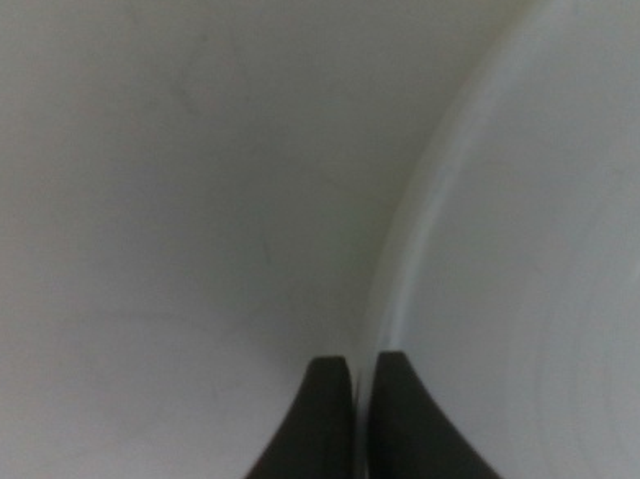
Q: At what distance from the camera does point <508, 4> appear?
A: 11.9 centimeters
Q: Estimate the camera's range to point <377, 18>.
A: 11.5 centimeters
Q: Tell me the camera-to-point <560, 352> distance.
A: 13.5 centimeters
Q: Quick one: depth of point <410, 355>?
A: 12.7 centimeters
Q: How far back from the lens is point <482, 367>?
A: 13.2 centimeters
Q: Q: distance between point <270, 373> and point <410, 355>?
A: 2.5 centimeters
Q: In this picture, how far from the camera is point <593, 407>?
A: 14.1 centimeters
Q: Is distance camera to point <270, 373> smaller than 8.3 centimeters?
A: No
